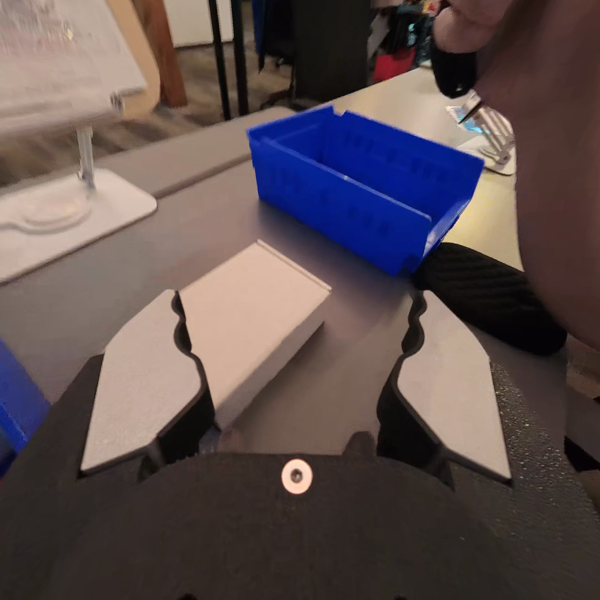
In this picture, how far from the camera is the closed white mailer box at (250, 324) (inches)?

Around 8.5 in.

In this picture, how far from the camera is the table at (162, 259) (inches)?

Around 12.8 in.

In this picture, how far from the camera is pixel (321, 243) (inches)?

Around 14.8 in.

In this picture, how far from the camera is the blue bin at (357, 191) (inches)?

Around 11.6 in.

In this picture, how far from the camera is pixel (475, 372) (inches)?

Around 3.0 in.

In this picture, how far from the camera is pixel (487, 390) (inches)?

Around 2.8 in.

